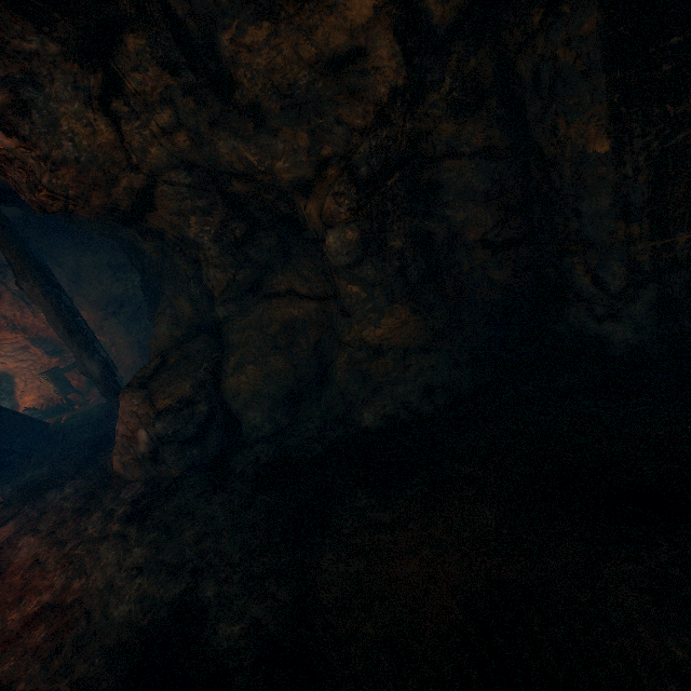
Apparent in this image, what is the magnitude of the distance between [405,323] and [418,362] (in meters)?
0.47

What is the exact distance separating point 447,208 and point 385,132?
117 centimetres

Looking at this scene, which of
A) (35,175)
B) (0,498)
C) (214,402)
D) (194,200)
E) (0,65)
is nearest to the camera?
(0,65)

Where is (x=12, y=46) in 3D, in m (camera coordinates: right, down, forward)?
(-2.81, -2.51, 2.91)

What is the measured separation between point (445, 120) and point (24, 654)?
6.14 metres

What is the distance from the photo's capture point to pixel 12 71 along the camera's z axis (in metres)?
3.03

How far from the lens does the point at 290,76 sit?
324cm

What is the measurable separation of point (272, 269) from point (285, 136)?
181 centimetres

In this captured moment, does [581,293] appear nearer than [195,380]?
Yes

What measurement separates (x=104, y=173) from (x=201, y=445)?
338 cm

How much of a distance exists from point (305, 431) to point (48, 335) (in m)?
11.5

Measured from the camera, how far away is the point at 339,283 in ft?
12.8

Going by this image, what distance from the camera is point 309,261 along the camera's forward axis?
4531 millimetres

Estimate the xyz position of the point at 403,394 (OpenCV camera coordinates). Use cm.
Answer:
(61, 52, 365)

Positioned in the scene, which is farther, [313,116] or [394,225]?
[394,225]

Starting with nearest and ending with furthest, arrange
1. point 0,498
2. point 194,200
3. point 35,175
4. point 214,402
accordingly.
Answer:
1. point 35,175
2. point 194,200
3. point 214,402
4. point 0,498

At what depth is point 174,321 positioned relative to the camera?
5.86 meters

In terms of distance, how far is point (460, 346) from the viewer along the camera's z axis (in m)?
4.16

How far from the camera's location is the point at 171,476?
4.40 metres

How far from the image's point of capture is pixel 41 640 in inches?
113

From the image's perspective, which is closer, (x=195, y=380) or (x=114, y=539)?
(x=114, y=539)

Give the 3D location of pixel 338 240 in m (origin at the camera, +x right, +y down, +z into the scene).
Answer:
(-0.07, -1.11, 3.64)

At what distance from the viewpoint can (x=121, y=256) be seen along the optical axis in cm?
853
